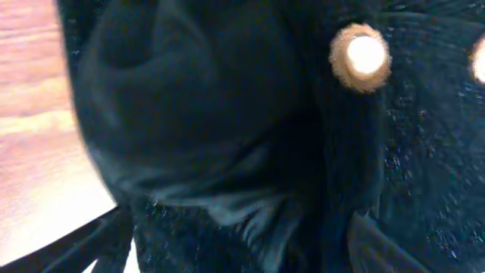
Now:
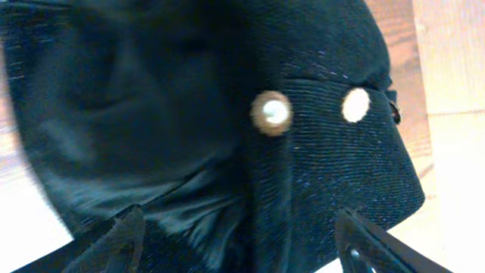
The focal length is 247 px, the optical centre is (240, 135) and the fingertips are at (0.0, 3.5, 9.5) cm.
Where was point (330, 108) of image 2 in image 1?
[451, 59]
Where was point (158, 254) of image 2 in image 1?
[208, 247]
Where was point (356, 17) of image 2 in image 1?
out of view
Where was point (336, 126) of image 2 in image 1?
[458, 88]
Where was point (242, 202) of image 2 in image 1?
[305, 195]
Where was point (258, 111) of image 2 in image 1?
[341, 55]
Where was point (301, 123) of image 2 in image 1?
[403, 78]
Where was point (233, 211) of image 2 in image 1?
[295, 207]
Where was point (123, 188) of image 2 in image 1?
[167, 165]
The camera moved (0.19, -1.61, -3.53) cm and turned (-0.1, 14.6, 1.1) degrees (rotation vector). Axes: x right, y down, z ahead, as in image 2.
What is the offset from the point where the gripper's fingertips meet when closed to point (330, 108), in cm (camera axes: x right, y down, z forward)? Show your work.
Match in image 1: (451, 59)
Lens distortion: small
With the camera's turn undone = (451, 59) rotated by (0.1, -14.6, -1.1) degrees = (359, 67)
Parallax in y = 67 - 108 = -41 px
Pixels from centre = 67 - 135 = -68 px
Depth = (focal length * move down - pixels from centre * move ahead) / parallax = (247 * (-1.61) - (-68) * (-3.53)) / (-41) = (-397.67 - 240.04) / (-41) = -637.71 / (-41) = 15.6 cm
Right of the camera = (x - centre x) * depth / focal length = (330 - 240) * 15.6 / 247 = 5.7 cm
Down from the camera = (y - centre y) * depth / focal length = (108 - 135) * 15.6 / 247 = -1.7 cm
From the fingertips = (right, down, depth) - fingertips = (5.7, -1.7, 15.6) - (0.0, 3.5, 9.5) = (5.7, -5.2, 6.1) cm
Between the fingers? no
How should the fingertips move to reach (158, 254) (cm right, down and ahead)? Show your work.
Match in image 1: (208, 247)
Lens distortion: small
With the camera's turn undone = (208, 247) rotated by (0.1, -14.6, -1.1) degrees = (143, 255)
Parallax in x = 143 - 158 = -15 px
Pixels from centre = 143 - 240 = -97 px
Depth = (focal length * move right - pixels from centre * move ahead) / parallax = (247 * 0.19 - (-97) * (-3.53)) / (-15) = (46.93 - 342.41) / (-15) = -295.48 / (-15) = 19.7 cm
Right of the camera = (x - centre x) * depth / focal length = (158 - 240) * 19.7 / 247 = -6.5 cm
Down from the camera = (y - centre y) * depth / focal length = (254 - 135) * 19.7 / 247 = 9.5 cm
From the fingertips = (right, down, depth) - fingertips = (-6.5, 9.5, 19.7) - (0.0, 3.5, 9.5) = (-6.5, 6.0, 10.2) cm
Between the fingers? no
